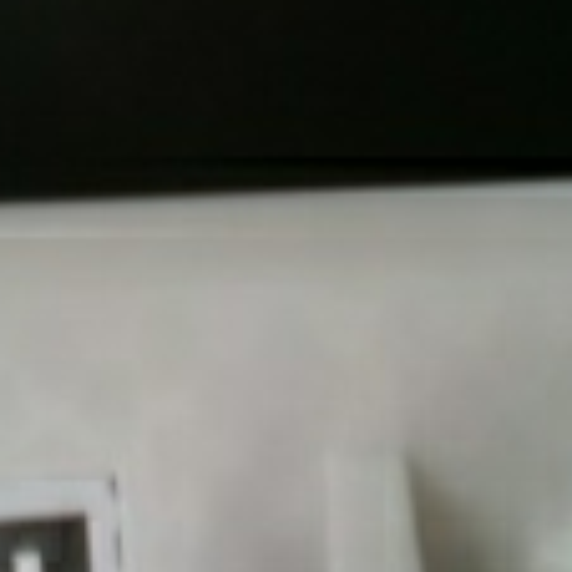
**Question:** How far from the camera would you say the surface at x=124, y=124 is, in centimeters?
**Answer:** ~11.5 cm

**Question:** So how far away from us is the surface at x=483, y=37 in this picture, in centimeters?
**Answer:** ~11.3 cm

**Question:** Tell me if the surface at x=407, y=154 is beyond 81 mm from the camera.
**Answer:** yep

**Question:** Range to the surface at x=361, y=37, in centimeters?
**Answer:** ~11.3 cm

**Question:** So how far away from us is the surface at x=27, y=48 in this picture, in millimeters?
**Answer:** ~113 mm

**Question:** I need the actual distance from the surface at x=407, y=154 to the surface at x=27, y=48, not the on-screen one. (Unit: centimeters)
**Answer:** ~5.5 cm

